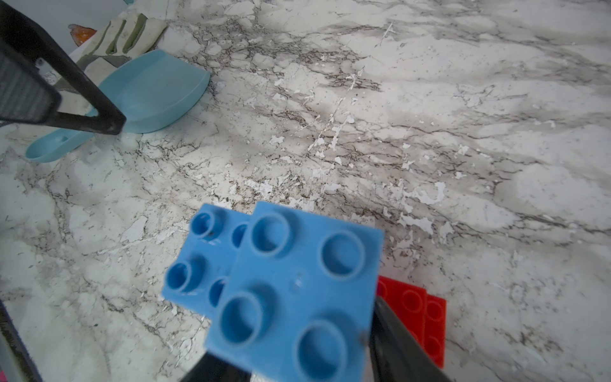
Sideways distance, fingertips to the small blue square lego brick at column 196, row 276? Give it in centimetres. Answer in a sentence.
Seen from the wrist camera, the small blue square lego brick at column 196, row 276 is offset from the fingertips by 3.4 centimetres left.
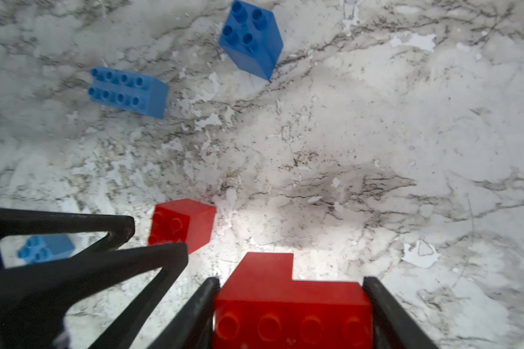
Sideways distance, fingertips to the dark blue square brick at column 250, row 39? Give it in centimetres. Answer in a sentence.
Seen from the wrist camera, the dark blue square brick at column 250, row 39 is offset from the fingertips by 2.7 centimetres left.
